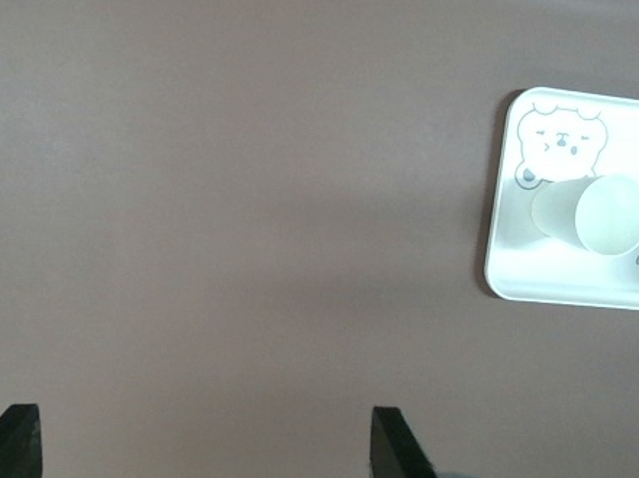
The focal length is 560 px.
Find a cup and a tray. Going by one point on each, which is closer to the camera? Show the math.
Cup: at (602, 215), depth ≈ 50.7 cm
Tray: at (562, 135), depth ≈ 58.5 cm
Depths: 50.7 < 58.5
Closer to the camera: cup
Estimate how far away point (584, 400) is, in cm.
62.0
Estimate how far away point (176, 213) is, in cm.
55.2
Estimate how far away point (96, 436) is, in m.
0.56
